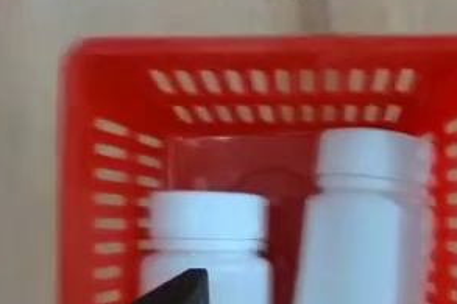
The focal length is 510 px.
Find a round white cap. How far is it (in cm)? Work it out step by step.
Position in the image: (194, 214)
Edges: (152, 215), (265, 215)
Apparent span = 265 - 152 = 113 px
Physical span ≈ 3.4 cm
Distance from the camera = focal length × physical span / apparent span = 510 × 3.4 / 113 = 15.3 cm
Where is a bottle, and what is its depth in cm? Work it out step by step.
Position in the image: (364, 253)
Edges: (301, 245), (427, 259)
Apparent span = √((427 - 301)² + (259 - 245)²) = 127 px
Physical span ≈ 3.8 cm
Distance from the camera = focal length × physical span / apparent span = 510 × 3.8 / 127 = 15.3 cm
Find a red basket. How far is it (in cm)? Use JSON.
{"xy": [198, 113], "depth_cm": 16.7}
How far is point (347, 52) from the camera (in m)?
0.13
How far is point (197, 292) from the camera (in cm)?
9.4
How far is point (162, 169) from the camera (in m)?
0.18
